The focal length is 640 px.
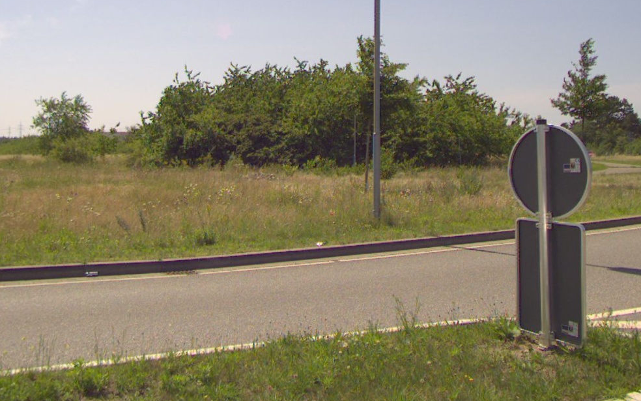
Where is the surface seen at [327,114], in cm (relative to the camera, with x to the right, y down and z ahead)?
(44, -601, 4656)

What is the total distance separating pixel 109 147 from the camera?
180ft

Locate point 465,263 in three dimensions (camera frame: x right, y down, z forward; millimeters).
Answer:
(1827, 759, 8566)

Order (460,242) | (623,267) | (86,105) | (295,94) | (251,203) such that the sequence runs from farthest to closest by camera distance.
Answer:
(86,105), (295,94), (251,203), (460,242), (623,267)

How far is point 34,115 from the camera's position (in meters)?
66.3

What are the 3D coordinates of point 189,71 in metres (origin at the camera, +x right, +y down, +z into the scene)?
(-11.33, -10.70, 53.96)

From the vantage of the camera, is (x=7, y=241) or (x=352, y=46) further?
(x=352, y=46)

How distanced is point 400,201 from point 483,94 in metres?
38.2

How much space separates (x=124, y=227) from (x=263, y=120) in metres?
35.7

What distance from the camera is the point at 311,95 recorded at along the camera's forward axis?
4633 centimetres

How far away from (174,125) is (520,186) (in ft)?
136

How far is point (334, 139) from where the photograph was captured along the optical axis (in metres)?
45.6

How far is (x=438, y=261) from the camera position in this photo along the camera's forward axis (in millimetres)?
8800

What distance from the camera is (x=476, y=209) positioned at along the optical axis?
13455mm

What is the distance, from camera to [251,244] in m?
9.33

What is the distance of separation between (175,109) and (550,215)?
44283 mm

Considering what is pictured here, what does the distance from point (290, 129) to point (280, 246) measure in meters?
35.6

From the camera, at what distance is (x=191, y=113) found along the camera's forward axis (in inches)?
1743

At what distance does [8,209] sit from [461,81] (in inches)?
1820

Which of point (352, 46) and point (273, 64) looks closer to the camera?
point (352, 46)

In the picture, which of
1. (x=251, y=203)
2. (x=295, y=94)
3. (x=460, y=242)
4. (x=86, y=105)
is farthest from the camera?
(x=86, y=105)

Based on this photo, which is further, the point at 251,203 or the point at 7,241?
the point at 251,203

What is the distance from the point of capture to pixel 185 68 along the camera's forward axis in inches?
2114
